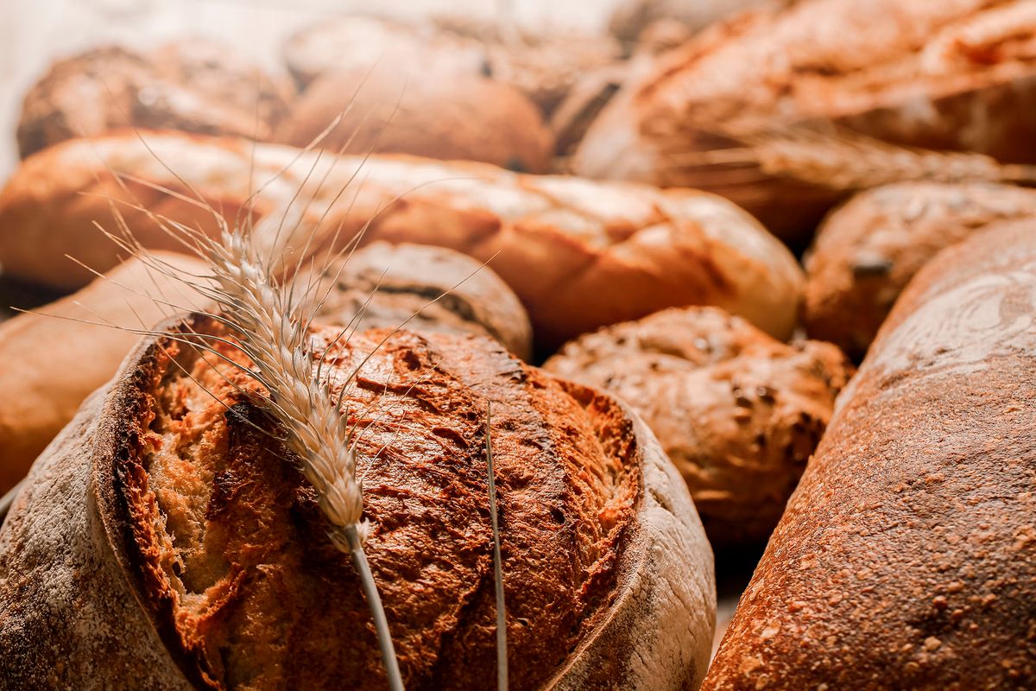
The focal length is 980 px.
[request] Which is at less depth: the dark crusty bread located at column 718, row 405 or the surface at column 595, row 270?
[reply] The dark crusty bread located at column 718, row 405 is in front.
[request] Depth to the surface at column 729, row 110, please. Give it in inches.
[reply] I'd say 18.6 in.
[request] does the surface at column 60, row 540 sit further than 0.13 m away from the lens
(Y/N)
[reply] Y.
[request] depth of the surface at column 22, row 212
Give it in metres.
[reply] It's about 0.421 m away.
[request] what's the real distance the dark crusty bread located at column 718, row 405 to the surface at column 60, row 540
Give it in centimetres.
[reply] It's about 19.5 cm.
